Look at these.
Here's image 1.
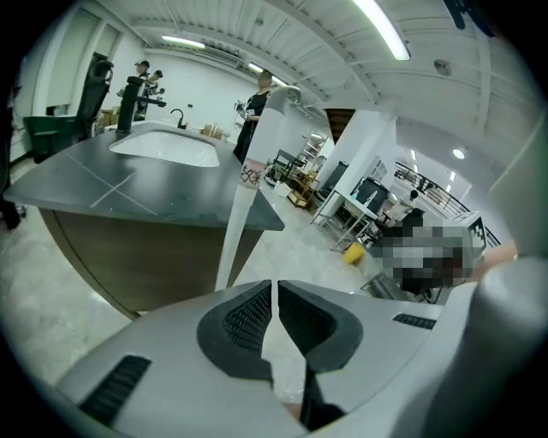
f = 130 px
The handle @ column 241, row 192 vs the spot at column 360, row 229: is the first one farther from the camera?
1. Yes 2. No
2

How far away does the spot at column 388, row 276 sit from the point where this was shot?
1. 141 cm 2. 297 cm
1

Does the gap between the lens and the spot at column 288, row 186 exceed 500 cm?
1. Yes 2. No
2

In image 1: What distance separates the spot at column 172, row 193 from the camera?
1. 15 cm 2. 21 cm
1

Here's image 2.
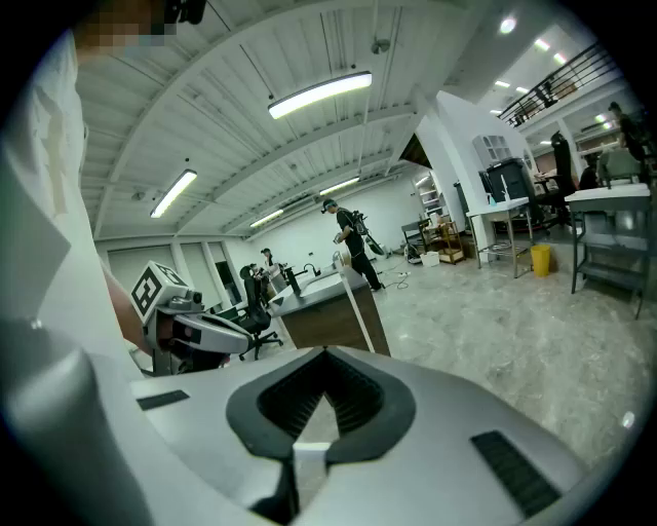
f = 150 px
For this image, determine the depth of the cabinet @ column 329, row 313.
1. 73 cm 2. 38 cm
1

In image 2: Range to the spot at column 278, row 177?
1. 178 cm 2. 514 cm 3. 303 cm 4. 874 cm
3

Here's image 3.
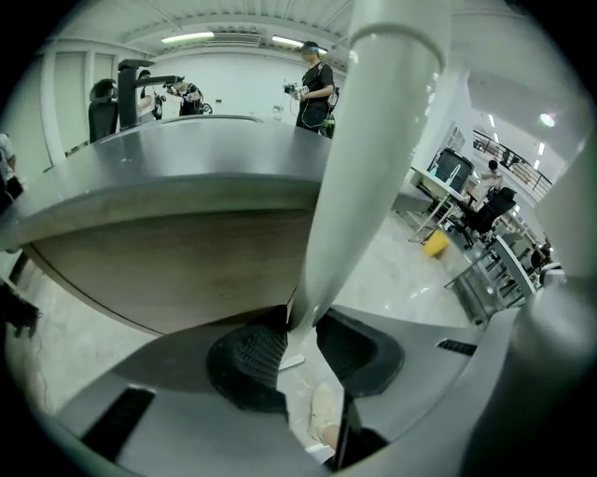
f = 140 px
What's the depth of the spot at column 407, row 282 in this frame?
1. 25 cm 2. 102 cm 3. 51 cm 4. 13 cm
2

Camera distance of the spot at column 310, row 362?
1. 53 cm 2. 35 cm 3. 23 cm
1

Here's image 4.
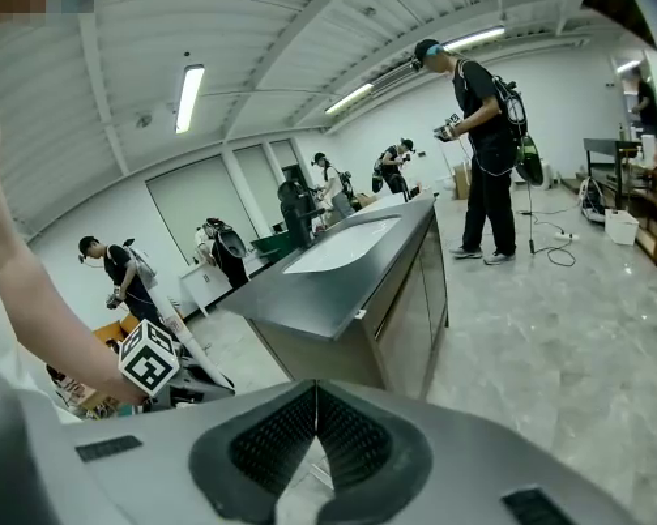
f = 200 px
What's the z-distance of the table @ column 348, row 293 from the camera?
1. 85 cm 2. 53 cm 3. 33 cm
3

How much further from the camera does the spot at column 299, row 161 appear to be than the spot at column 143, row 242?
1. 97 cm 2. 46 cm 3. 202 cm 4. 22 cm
3

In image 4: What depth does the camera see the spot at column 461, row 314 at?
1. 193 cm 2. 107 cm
2

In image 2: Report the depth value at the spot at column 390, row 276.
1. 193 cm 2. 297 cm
2

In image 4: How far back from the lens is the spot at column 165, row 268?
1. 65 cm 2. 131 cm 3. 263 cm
3

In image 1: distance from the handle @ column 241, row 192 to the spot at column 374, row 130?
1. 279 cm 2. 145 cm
1

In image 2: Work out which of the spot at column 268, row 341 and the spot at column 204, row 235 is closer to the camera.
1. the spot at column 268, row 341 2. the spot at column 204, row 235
1

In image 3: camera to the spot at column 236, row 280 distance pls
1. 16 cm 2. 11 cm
1

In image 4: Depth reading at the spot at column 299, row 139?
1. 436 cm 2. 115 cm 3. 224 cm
1

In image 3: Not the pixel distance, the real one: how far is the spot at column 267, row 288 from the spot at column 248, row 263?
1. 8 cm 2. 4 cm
1

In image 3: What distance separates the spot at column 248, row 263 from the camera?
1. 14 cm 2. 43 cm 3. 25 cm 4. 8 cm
1

